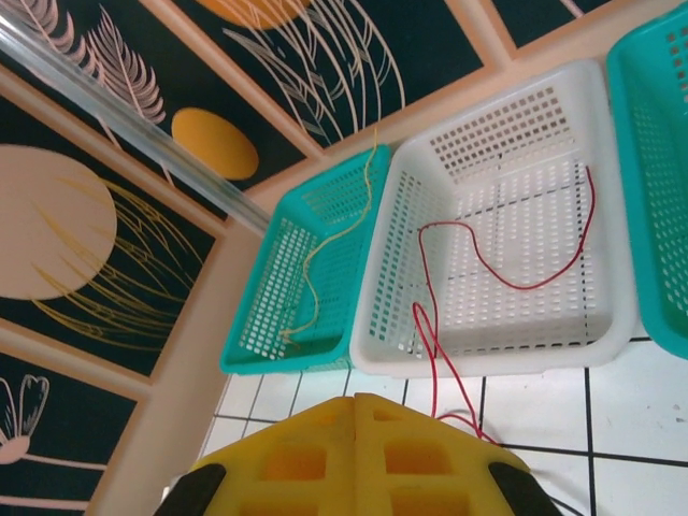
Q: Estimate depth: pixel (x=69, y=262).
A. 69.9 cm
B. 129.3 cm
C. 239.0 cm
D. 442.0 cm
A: A
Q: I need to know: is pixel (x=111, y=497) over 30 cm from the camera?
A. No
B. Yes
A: B
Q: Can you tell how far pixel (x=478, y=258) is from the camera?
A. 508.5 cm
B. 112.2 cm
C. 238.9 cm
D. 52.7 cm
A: D
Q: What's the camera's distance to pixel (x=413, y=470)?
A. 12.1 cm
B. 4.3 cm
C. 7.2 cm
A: C
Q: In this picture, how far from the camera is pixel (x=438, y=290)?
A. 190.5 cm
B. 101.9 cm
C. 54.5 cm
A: C
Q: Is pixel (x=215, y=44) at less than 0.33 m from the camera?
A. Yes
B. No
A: B
